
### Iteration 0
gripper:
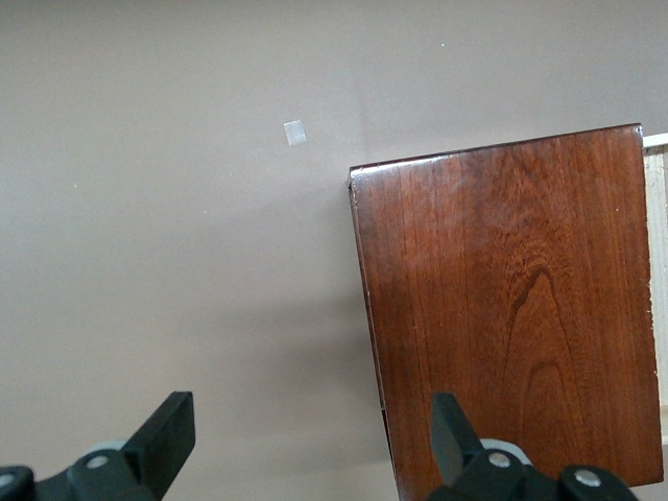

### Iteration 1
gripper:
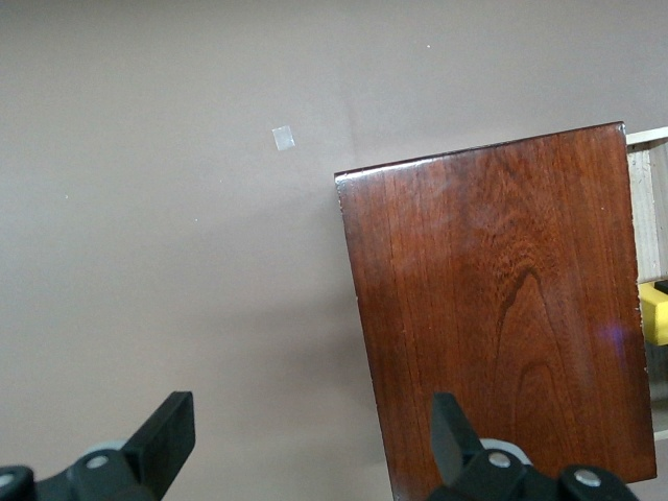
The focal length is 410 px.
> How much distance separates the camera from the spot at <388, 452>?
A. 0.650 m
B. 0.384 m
B. 0.384 m
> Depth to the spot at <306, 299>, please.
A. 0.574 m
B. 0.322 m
A. 0.574 m
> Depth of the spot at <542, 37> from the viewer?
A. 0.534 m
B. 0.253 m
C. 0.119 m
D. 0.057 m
A. 0.534 m
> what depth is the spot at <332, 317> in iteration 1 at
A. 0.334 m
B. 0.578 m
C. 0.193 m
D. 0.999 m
B. 0.578 m
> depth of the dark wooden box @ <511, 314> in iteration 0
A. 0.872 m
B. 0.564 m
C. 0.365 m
C. 0.365 m
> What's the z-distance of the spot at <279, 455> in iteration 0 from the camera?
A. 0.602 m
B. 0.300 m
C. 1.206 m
A. 0.602 m
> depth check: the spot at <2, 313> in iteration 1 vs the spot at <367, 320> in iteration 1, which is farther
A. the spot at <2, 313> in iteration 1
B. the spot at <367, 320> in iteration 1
A. the spot at <2, 313> in iteration 1
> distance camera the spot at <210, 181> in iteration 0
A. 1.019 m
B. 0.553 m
B. 0.553 m
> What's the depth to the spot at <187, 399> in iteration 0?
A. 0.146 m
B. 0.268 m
A. 0.146 m
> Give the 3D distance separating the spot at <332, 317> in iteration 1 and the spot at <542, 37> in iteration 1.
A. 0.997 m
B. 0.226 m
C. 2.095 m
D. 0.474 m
D. 0.474 m
